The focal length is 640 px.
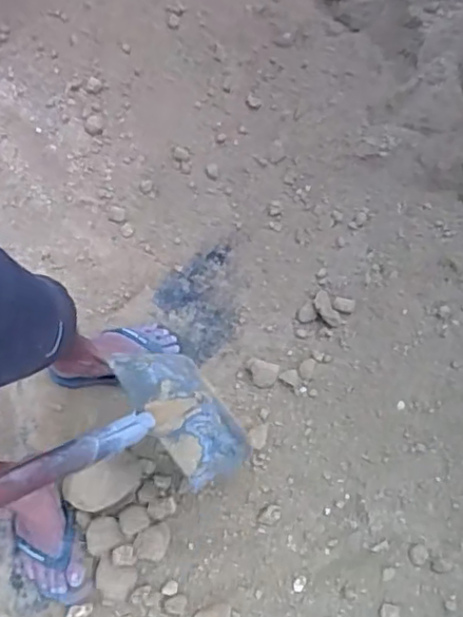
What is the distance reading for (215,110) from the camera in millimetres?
1348

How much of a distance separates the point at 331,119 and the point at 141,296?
0.51 meters

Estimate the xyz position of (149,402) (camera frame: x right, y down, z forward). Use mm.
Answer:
(-114, 131, 876)

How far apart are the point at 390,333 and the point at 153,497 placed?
51.4 centimetres

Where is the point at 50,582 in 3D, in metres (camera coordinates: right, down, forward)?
(-0.307, 0.463, 1.042)

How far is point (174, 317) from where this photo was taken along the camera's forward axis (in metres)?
1.25

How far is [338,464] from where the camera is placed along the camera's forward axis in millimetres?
1098

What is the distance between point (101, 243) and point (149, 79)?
0.37m

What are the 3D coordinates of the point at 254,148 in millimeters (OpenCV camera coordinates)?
(48, -321, 1318)

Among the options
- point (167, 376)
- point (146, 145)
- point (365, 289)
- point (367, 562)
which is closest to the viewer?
point (167, 376)

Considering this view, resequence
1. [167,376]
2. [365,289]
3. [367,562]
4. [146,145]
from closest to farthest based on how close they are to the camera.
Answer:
[167,376], [367,562], [365,289], [146,145]

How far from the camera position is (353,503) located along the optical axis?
1081mm

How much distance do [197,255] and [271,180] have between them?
212mm

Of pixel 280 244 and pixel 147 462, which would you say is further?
pixel 280 244

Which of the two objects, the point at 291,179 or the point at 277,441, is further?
the point at 291,179

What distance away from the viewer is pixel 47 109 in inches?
53.82

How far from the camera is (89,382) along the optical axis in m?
1.18

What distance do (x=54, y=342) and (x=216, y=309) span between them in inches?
19.92

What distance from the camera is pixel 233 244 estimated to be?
50.17 inches

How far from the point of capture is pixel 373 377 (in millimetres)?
1116

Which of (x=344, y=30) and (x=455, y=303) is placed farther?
(x=344, y=30)

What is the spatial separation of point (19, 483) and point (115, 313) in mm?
579

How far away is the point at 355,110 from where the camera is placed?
4.132 feet
